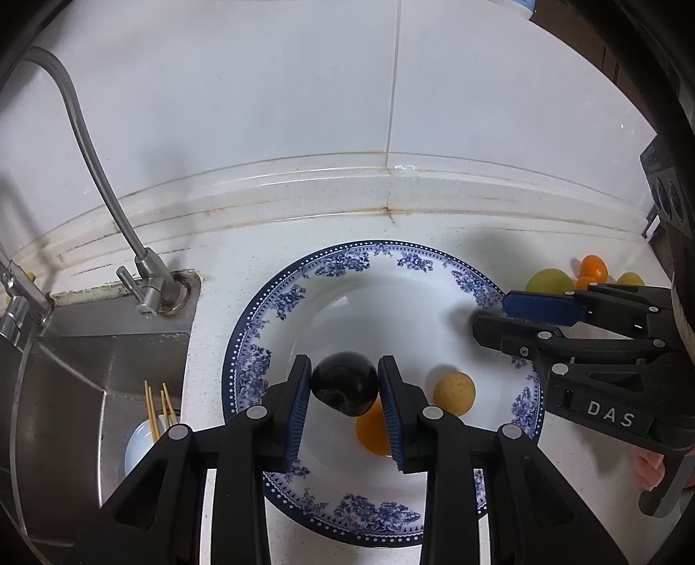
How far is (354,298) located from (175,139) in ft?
0.719

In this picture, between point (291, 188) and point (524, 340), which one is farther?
point (291, 188)

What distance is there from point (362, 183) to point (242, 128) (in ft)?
0.407

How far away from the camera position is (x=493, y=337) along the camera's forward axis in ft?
0.491

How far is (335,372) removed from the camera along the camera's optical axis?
107 millimetres

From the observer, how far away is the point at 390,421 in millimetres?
85

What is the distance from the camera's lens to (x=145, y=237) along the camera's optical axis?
0.779 feet

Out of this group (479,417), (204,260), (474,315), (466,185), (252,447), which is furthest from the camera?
(466,185)

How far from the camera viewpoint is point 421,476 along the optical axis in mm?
122

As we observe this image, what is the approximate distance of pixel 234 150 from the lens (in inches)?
8.04

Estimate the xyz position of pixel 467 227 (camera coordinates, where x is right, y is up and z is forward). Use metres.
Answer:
(0.133, 0.072, 0.261)

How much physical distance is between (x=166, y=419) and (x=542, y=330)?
382mm

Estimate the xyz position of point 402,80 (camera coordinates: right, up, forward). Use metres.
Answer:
(0.050, 0.182, 0.169)

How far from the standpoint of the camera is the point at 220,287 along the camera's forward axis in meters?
0.209

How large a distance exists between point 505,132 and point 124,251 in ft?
1.488

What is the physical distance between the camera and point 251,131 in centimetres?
19.3

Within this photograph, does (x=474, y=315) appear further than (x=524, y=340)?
Yes

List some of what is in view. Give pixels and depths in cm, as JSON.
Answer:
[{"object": "dark plum", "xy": [345, 385], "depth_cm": 10.5}, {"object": "yellow fruit", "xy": [454, 393], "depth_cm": 13.4}, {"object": "orange fruit", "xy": [372, 435], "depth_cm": 12.0}, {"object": "blue-patterned plate", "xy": [348, 261], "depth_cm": 21.0}]
